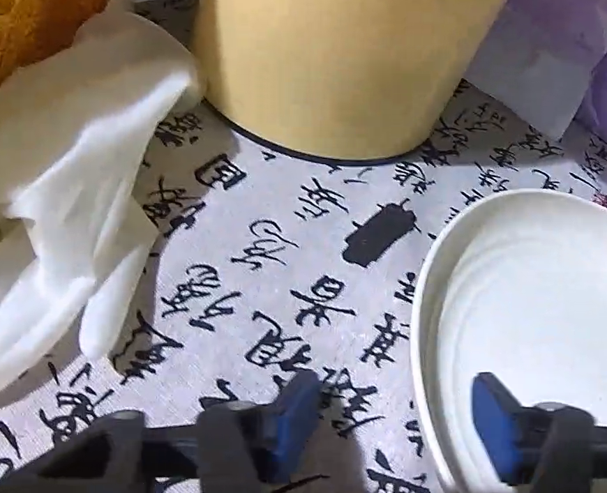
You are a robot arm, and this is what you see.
Depth estimate for pixel <39, 134>, please.
Answer: ~16 cm
Depth estimate for pixel <485, 170>, please.
Answer: ~27 cm
Depth estimate for pixel <515, 106>, please.
Answer: ~30 cm
Depth estimate for pixel <279, 279>, please.
Answer: ~20 cm
Depth estimate for pixel <289, 203>, please.
Answer: ~22 cm
